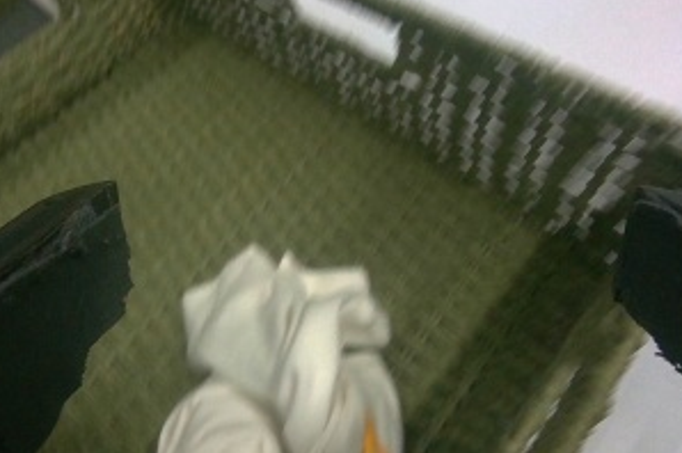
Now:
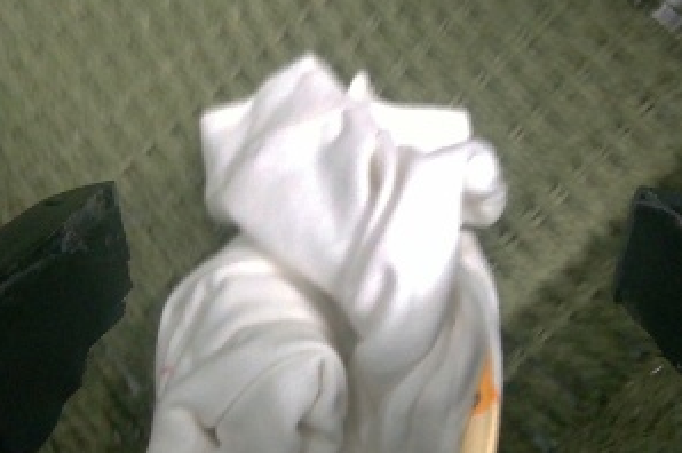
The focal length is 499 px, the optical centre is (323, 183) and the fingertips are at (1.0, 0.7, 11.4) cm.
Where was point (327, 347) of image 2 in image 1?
[266, 433]
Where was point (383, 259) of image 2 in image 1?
[290, 366]
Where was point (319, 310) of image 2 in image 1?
[261, 411]
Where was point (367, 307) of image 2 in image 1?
[285, 400]
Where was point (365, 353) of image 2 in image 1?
[288, 431]
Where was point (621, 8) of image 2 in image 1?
[458, 185]
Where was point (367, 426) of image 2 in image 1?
out of view
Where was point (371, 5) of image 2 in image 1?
[294, 205]
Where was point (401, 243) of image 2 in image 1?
[301, 354]
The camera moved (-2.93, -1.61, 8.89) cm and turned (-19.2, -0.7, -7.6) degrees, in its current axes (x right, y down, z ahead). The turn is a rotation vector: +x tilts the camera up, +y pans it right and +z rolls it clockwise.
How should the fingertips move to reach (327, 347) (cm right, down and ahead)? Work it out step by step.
Match in image 1: (266, 433)
Lens distortion: small
Without the rotation = (266, 433) rotated by (19.2, 0.7, 7.6) degrees = (258, 240)
Disparity in y = 240 - 347 = -107 px
Pixels from centre = 240 - 183 = 57 px
Depth = (focal length * move down - pixels from centre * move ahead) / disparity = (499 * (-1.61) - 57 * 8.89) / (-107) = (-803.39 - 506.73) / (-107) = -1310.12 / (-107) = 12.2 cm
Right of the camera = (x - centre x) * depth / focal length = (327 - 323) * 12.2 / 499 = 0.1 cm
Down from the camera = (y - centre y) * depth / focal length = (347 - 183) * 12.2 / 499 = 4.0 cm
From the fingertips = (right, down, depth) - fingertips = (0.1, 4.0, 12.2) - (1.0, 0.7, 11.4) = (-0.9, 3.3, 0.8) cm
Would closing now pinch that exact spot? no
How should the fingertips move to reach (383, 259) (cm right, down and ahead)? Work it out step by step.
Match in image 1: (290, 366)
Lens distortion: small
Without the rotation = (290, 366) rotated by (19.2, 0.7, 7.6) degrees = (286, 186)
Disparity in x = 286 - 383 = -97 px
Pixels from centre = 286 - 323 = -37 px
Depth = (focal length * move right - pixels from centre * move ahead) / disparity = (499 * (-2.93) - (-37) * 8.89) / (-97) = (-1462.07 - (-328.93)) / (-97) = -1133.14 / (-97) = 11.7 cm
Right of the camera = (x - centre x) * depth / focal length = (383 - 323) * 11.7 / 499 = 1.4 cm
Down from the camera = (y - centre y) * depth / focal length = (259 - 183) * 11.7 / 499 = 1.8 cm
From the fingertips = (right, down, depth) - fingertips = (1.4, 1.8, 11.7) - (1.0, 0.7, 11.4) = (0.4, 1.1, 0.3) cm
Would closing now pinch that exact spot? maybe
